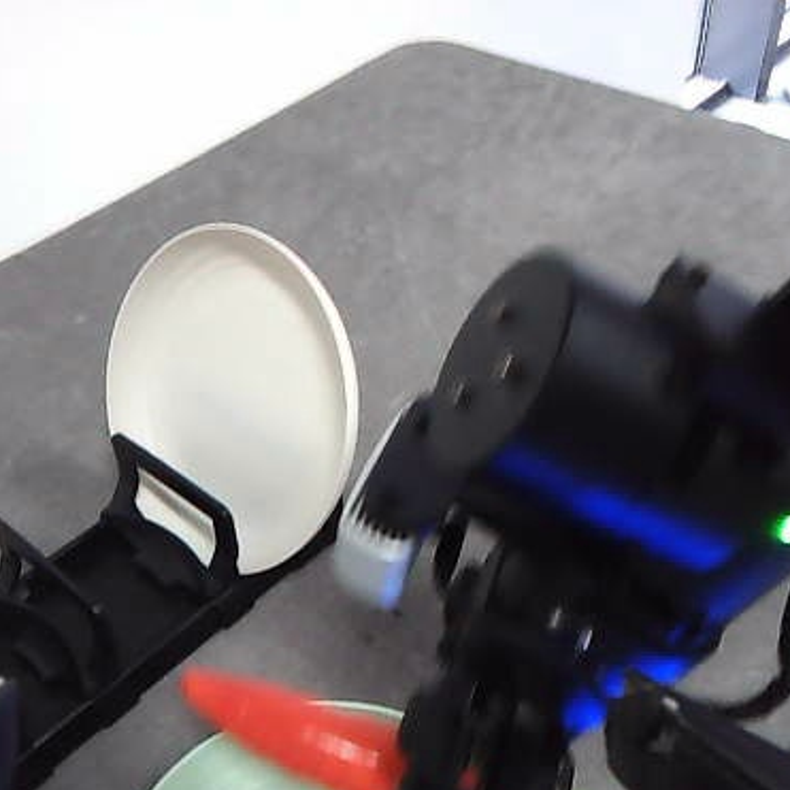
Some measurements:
Where's the plate rack at (69, 642) relative to the claw, left or right? Answer: Left.
What's the approach distance from the fingertips to the plate rack at (69, 642) in cm? Answer: About 36.2 cm.
